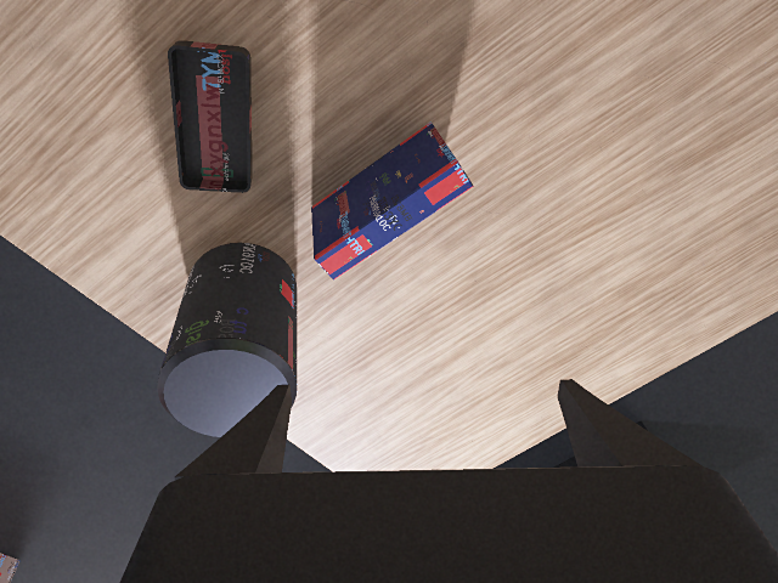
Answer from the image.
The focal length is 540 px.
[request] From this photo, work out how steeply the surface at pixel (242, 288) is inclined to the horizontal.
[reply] 90 deg
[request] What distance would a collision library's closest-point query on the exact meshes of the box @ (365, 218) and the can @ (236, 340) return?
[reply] 1.5 in
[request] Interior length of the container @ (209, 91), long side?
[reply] 3.0 in
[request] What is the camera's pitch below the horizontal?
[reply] 55 deg
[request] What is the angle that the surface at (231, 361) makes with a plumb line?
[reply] 90 deg
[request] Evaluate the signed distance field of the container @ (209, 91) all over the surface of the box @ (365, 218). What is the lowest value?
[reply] 1.6 in
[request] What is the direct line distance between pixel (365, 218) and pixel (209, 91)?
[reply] 4.5 in
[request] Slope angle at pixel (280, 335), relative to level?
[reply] 90 deg
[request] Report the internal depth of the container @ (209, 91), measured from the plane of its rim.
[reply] 0.5 in
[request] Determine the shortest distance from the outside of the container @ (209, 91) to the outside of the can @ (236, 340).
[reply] 1.6 in
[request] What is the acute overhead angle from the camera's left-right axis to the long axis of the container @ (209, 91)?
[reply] 83 deg
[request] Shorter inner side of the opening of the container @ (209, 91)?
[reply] 1.5 in
